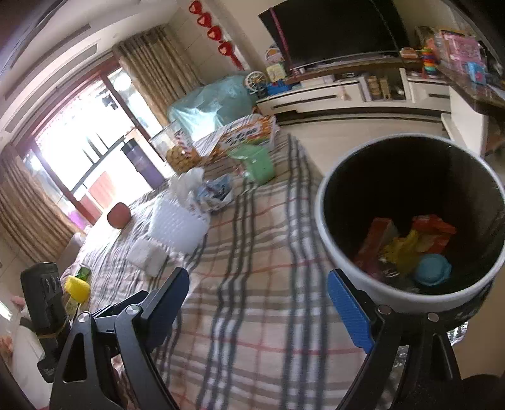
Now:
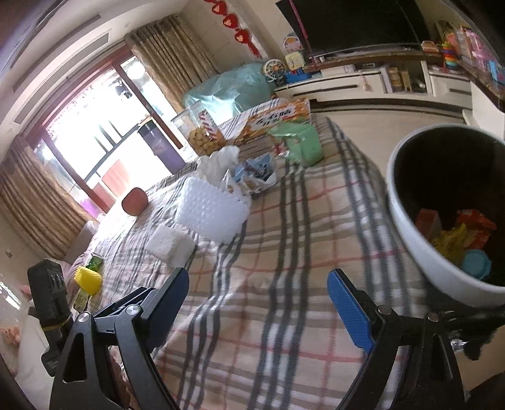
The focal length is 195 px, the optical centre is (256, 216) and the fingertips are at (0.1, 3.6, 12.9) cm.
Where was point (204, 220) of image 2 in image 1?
[170, 234]
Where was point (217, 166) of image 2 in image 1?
[184, 186]
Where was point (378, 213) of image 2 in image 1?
[307, 226]
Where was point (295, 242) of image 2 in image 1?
[242, 252]
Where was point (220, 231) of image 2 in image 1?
[184, 243]
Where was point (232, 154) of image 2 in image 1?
[198, 175]
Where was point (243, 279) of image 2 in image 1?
[198, 282]
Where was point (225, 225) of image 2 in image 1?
[188, 238]
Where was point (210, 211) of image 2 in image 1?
[175, 226]
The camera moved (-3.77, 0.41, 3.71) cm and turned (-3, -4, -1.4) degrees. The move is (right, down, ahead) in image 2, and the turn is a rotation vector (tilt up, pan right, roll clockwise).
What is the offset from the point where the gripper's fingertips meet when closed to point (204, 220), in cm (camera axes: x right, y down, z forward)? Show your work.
In image 1: (170, 234)
Lens distortion: too large to triangulate
Depth ≈ 20.5 cm
Right of the camera ≈ -5.6 cm
Down from the camera ≈ 0.5 cm
Offset = (right, down, depth) − fingertips = (-5.6, 0.5, 20.5) − (0.1, 3.6, 12.9) = (-5.7, -3.1, 7.6) cm
Would closing now pinch that exact spot? no
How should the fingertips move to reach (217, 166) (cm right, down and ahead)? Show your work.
In image 1: (184, 186)
Lens distortion: too large to triangulate
Depth ≈ 27.0 cm
Right of the camera ≈ -5.6 cm
Down from the camera ≈ -7.3 cm
Offset = (right, down, depth) − fingertips = (-5.6, -7.3, 27.0) − (0.1, 3.6, 12.9) = (-5.7, -10.9, 14.1) cm
Would closing now pinch that exact spot? no
